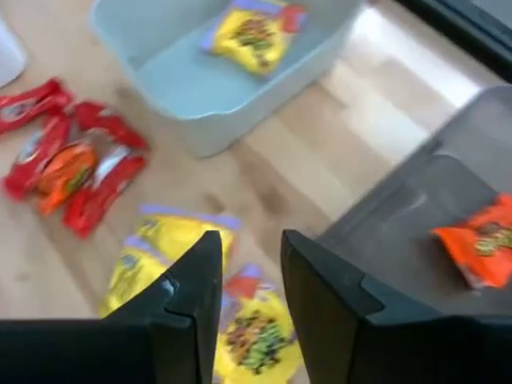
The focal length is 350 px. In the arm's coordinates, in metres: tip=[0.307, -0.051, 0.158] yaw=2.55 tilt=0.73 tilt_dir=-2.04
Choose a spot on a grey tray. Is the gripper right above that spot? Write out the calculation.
Grey tray: pixel (420, 203)
Where the gripper would land: (265, 291)
Offset right in the picture ≈ 0.127 m
Offset up in the picture ≈ 0.069 m
Picture right, in the arm's axes = (cos(yaw), sin(yaw)) = (cos(2.55), sin(2.55)) = (-0.830, 0.558)
Picture up, in the arm's axes = (-sin(yaw), cos(yaw)) = (-0.558, -0.830)
Move = offset right × picture right + offset up × picture up = 0.127 × (-0.830, 0.558) + 0.069 × (-0.558, -0.830) = (-0.144, 0.014) m
Goal = tip + move = (0.307, -0.051) + (-0.144, 0.014) = (0.163, -0.037) m
Length of the move = √((-0.144)² + 0.014²) = 0.145 m
Lined up (within 0.02 m)? 0.145 ≥ 0.02, so no
